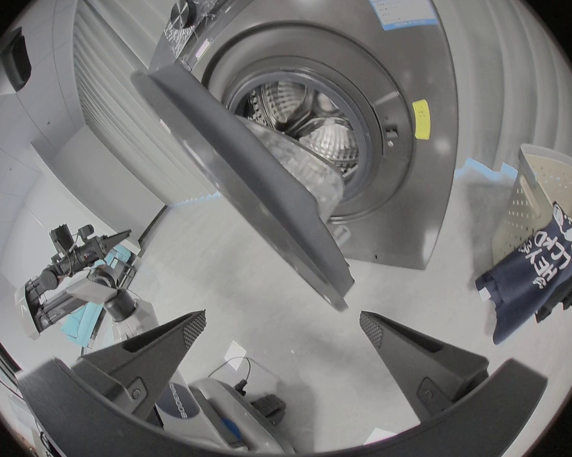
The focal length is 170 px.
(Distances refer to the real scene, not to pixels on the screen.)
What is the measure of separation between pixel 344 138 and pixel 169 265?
1.785m

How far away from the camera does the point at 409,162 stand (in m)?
0.221

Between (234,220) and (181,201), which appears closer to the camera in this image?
(234,220)

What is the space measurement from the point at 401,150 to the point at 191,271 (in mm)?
1374

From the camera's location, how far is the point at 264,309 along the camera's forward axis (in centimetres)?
65.9

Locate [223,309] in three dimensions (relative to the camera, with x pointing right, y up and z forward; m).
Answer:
(-0.313, -0.414, 0.760)

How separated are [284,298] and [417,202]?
567mm

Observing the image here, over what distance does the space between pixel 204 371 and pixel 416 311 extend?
2.926 ft

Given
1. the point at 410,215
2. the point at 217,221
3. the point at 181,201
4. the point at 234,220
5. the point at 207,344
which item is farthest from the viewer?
the point at 181,201

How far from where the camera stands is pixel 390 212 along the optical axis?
1.073 feet

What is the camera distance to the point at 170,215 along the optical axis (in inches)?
107.18

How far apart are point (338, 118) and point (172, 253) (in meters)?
1.863

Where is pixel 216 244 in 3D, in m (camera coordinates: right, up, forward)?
(-0.524, -0.119, 1.188)

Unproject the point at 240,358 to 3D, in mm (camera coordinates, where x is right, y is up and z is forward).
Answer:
(-182, -532, 555)

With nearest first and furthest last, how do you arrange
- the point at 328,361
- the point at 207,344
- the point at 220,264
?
the point at 328,361
the point at 207,344
the point at 220,264

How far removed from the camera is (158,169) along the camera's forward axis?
2.009 meters

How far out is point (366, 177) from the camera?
0.294 metres

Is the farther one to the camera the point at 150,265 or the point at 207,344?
the point at 150,265

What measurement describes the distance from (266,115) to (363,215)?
0.521 m

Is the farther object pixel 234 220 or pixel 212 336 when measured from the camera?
pixel 234 220

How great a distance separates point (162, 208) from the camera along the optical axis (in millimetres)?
3348

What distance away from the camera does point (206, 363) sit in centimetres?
59.3

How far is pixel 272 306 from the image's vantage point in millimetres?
649
